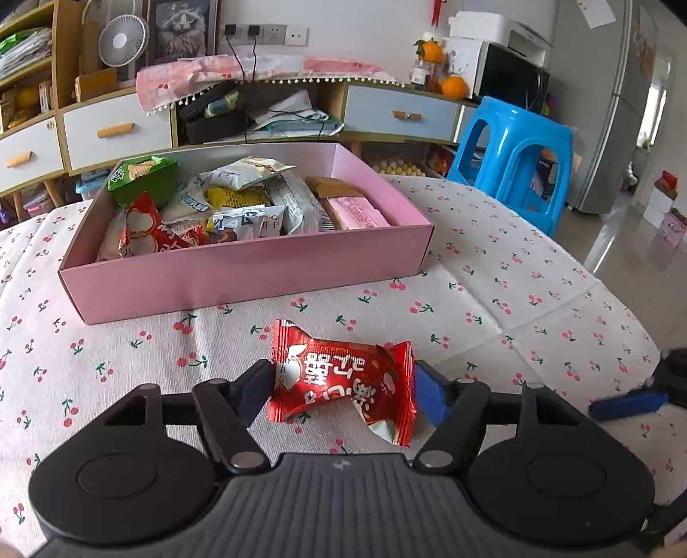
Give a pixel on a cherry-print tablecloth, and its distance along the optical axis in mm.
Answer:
(493, 266), 272 mm

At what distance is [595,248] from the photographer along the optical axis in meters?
1.260

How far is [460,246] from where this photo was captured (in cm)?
29.0

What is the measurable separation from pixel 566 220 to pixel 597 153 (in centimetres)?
45.2

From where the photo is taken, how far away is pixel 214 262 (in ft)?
0.560

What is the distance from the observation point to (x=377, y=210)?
0.853 feet

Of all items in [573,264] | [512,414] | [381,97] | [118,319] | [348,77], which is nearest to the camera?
[512,414]

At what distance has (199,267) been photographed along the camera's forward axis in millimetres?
168

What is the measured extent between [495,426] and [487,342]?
6.6 cm

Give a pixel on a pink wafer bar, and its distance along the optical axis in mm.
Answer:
[359, 212], 252 mm

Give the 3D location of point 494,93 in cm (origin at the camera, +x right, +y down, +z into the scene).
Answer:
(61.4, -79.3, 98.9)

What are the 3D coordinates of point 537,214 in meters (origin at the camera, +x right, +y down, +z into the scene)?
(0.619, -0.242, 0.847)

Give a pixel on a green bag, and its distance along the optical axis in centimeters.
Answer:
[142,177], 18.8 centimeters

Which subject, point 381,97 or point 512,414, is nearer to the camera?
point 512,414

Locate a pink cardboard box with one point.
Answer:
(240, 274)

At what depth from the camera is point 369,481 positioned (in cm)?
5.4

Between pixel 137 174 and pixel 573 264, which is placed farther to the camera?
pixel 573 264

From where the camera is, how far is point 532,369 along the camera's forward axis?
0.183 meters

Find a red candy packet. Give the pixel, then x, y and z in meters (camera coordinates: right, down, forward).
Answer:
[344,378], at (0.001, 0.036, 0.129)

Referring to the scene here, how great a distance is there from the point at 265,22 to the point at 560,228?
1591 millimetres

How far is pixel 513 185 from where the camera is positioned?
1.003m
